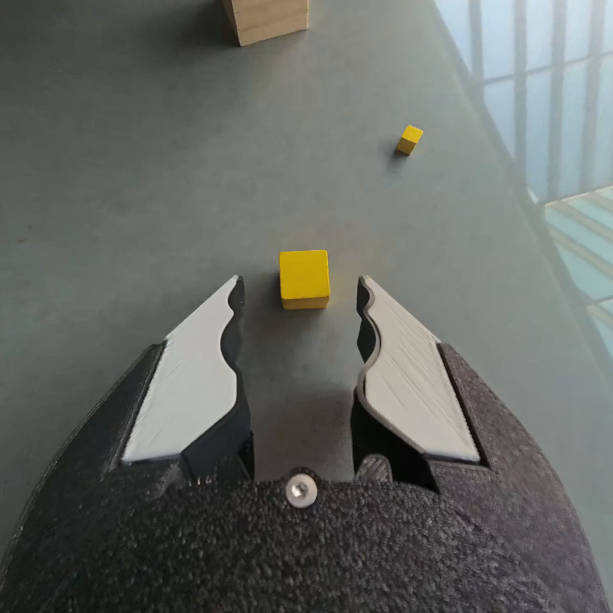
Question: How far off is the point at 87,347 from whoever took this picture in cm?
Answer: Approx. 16 cm.

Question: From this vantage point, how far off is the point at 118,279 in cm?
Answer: Approx. 16 cm.

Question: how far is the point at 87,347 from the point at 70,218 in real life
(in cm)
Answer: Approx. 8 cm.

